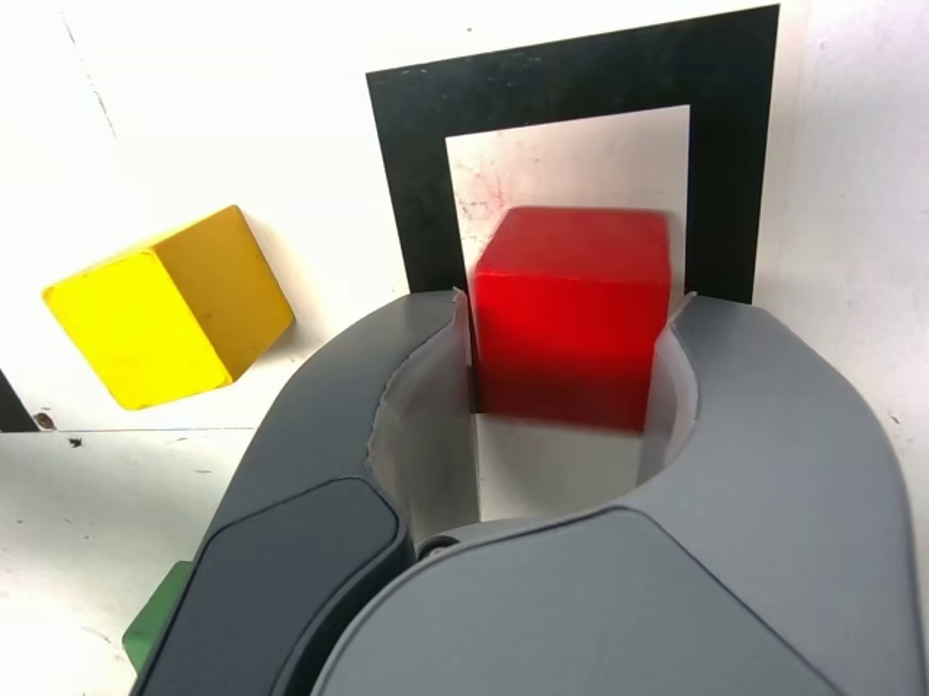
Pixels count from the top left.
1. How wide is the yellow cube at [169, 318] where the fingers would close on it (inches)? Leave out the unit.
2
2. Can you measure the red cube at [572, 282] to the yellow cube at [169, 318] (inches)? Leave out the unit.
4
